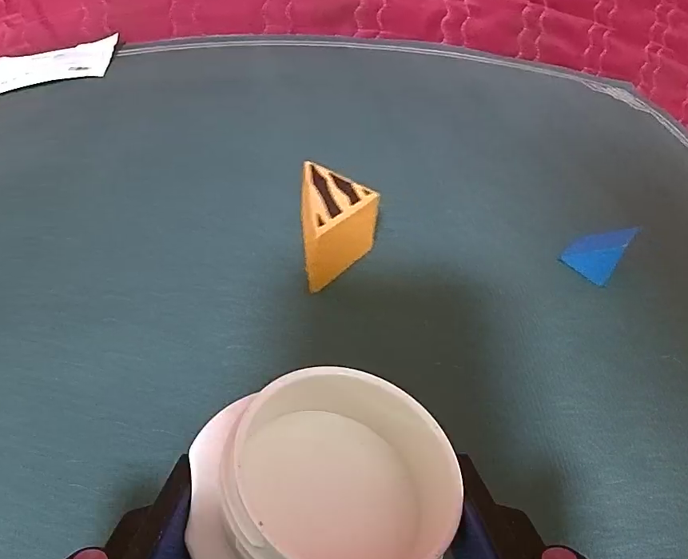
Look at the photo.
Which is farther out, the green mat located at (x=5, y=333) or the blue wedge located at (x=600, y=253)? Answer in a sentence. Of the two, the green mat located at (x=5, y=333) and the blue wedge located at (x=600, y=253), the farther is the blue wedge.
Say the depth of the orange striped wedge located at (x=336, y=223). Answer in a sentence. The estimated depth of the orange striped wedge located at (x=336, y=223) from the camera is 0.182 meters.
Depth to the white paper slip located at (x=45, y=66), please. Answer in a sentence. In camera coordinates, the white paper slip located at (x=45, y=66) has a depth of 0.387 meters.
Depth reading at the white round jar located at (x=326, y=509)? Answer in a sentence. Relative to the camera, the white round jar located at (x=326, y=509) sits at a depth of 0.087 meters.
